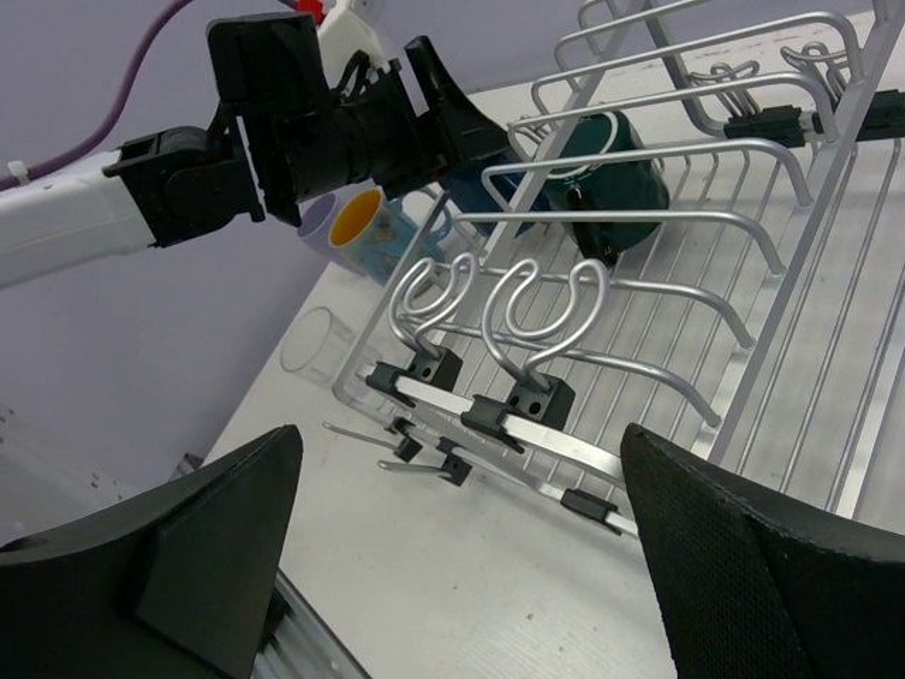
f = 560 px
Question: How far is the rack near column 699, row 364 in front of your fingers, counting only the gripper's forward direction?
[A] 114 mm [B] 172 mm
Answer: B

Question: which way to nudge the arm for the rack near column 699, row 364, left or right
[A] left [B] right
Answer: B

